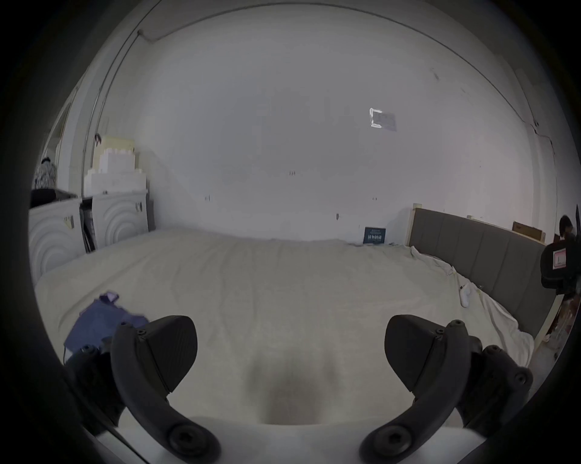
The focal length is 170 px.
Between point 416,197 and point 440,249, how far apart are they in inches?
21.91

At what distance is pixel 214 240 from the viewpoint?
99.8 cm

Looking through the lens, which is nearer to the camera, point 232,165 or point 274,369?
point 274,369

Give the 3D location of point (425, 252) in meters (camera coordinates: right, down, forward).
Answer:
(0.850, 0.125, 0.867)

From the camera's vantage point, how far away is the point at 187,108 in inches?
40.58

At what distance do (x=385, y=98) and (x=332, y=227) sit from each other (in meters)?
1.141

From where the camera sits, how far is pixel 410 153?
103.4cm

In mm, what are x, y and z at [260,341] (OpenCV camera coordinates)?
(-67, 243, 329)

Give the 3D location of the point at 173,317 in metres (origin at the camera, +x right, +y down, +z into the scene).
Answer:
(-0.059, 0.043, 0.067)

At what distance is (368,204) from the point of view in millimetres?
1154

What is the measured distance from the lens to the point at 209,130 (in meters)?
1.081

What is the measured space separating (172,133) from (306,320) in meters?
1.673

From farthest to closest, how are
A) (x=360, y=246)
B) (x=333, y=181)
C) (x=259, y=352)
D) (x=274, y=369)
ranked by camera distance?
(x=333, y=181) > (x=360, y=246) > (x=259, y=352) > (x=274, y=369)

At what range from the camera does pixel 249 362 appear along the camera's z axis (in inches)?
10.66

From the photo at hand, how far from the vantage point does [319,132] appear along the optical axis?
1.059m

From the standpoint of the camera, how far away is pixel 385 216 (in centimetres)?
116.3

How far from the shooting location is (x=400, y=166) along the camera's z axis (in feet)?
3.504

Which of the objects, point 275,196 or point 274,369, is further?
point 275,196

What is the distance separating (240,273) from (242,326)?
27.8 centimetres

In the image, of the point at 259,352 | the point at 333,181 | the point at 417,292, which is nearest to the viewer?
the point at 259,352

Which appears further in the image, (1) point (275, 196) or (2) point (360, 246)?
(1) point (275, 196)

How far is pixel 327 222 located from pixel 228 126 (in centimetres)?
103.9

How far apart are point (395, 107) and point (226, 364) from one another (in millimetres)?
1721
